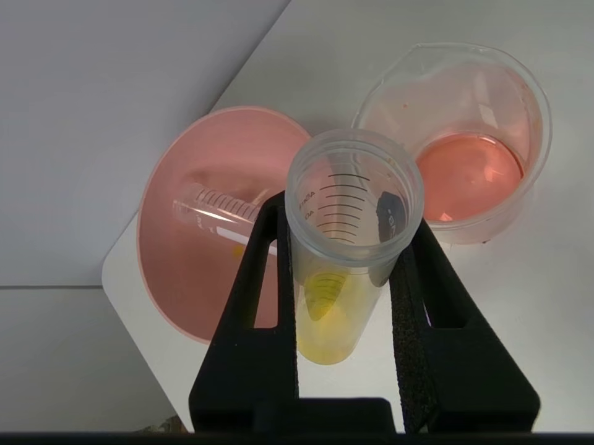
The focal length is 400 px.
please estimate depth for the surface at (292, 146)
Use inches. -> 10.2 inches
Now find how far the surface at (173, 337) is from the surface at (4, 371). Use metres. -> 0.203 metres
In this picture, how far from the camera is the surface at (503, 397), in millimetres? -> 63 millimetres
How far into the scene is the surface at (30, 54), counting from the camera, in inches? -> 9.5 inches
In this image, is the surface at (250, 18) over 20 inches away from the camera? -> nope
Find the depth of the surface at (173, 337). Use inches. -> 13.8 inches
